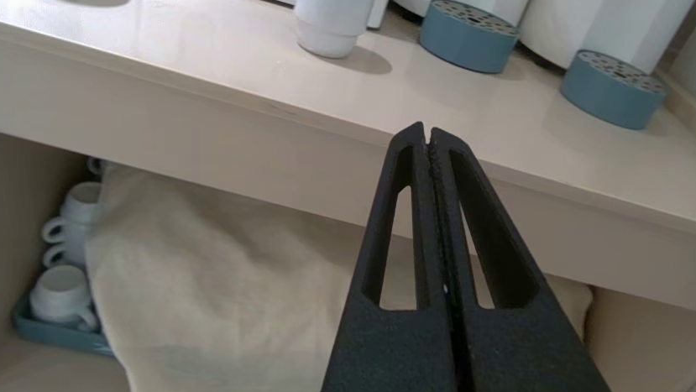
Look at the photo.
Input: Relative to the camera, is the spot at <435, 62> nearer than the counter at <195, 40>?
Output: no
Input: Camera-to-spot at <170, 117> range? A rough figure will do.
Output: about 18 in
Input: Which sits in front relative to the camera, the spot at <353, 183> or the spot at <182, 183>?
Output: the spot at <353, 183>
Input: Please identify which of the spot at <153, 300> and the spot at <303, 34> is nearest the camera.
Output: the spot at <303, 34>
